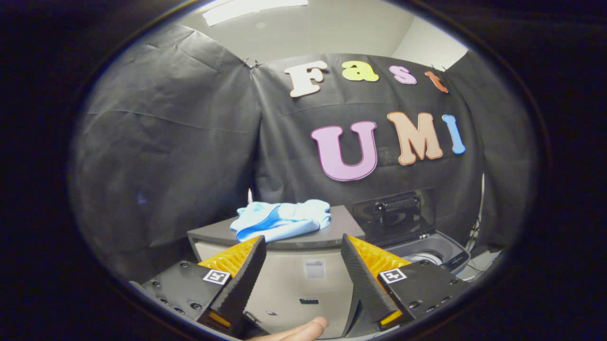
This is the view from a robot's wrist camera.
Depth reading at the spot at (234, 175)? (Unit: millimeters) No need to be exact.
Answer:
~498 mm
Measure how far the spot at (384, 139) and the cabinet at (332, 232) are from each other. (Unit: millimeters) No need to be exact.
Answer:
~606 mm
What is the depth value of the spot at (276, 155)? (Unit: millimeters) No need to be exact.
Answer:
~693 mm
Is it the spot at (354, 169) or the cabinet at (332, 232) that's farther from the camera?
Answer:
the spot at (354, 169)
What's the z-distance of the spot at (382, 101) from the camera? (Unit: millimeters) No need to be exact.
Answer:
~651 mm
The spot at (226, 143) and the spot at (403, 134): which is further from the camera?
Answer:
the spot at (403, 134)
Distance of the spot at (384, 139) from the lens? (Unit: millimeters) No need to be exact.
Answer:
~650 mm
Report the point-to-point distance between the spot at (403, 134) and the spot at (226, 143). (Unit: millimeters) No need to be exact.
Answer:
~770 mm
